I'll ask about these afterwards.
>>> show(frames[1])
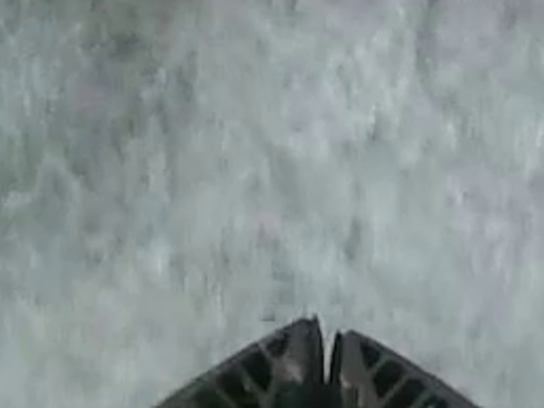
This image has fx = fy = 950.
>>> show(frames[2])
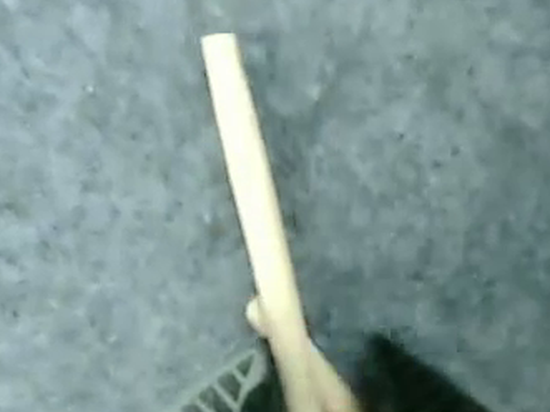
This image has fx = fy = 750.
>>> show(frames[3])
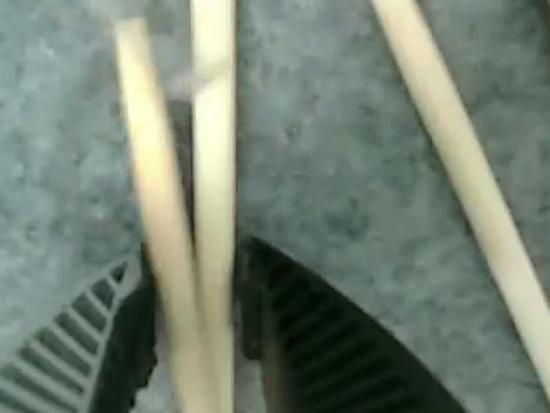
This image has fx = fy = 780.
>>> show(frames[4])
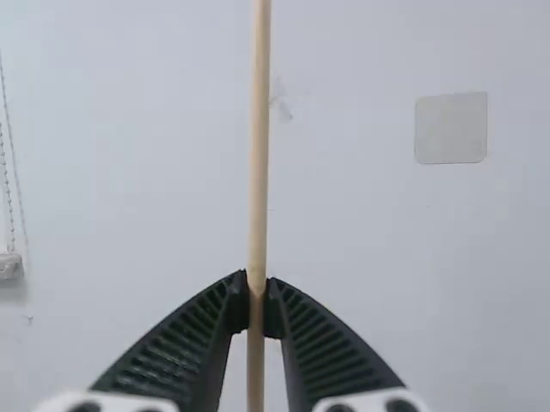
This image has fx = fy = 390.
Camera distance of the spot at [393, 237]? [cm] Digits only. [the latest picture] 35.1
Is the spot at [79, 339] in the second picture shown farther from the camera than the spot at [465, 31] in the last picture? No.
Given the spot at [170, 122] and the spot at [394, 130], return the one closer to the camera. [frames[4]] spot at [394, 130]
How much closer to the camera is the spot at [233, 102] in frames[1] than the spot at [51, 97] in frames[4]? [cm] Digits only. 23.9
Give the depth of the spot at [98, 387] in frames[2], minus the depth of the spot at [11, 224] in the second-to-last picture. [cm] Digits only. 2.5
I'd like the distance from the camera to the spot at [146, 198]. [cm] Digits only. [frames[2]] 12.9
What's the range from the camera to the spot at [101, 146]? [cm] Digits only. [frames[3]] 10.9
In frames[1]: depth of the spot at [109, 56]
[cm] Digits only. 25.8
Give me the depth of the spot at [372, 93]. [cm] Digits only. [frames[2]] 12.3
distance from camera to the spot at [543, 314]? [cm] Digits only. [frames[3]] 12.8
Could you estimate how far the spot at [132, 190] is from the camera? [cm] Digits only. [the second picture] 12.8
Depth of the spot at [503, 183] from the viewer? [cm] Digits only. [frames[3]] 12.0
